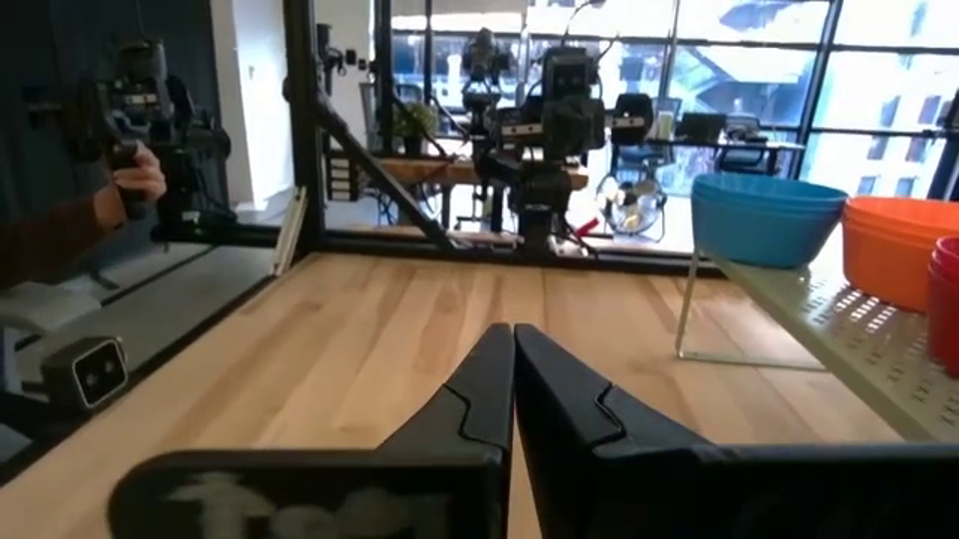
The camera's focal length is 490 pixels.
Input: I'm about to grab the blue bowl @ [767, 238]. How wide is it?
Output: ~46 mm
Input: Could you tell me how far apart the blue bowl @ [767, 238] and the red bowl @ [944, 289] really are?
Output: ~144 mm
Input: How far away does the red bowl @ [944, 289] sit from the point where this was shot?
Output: ~242 mm
